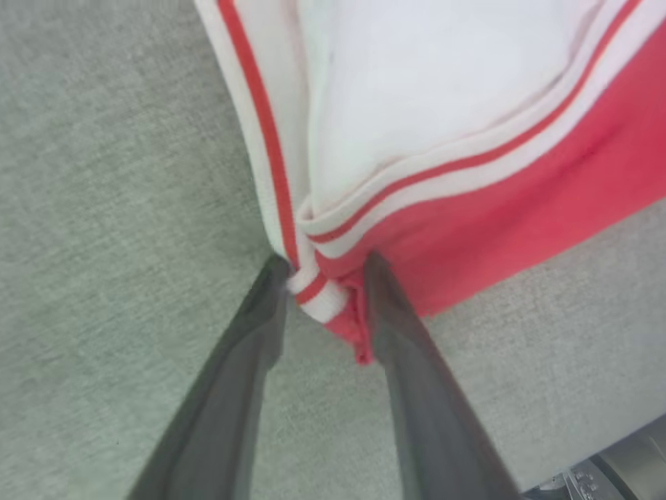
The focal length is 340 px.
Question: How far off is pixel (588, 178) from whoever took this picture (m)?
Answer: 0.101 meters

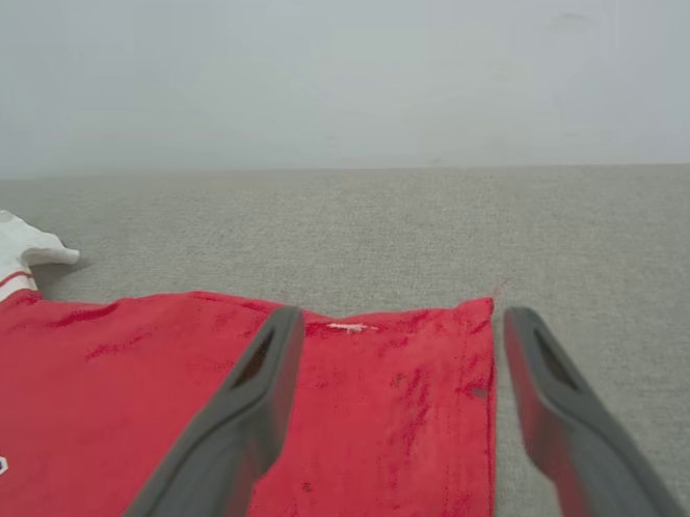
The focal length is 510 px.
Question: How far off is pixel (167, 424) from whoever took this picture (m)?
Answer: 0.246 meters

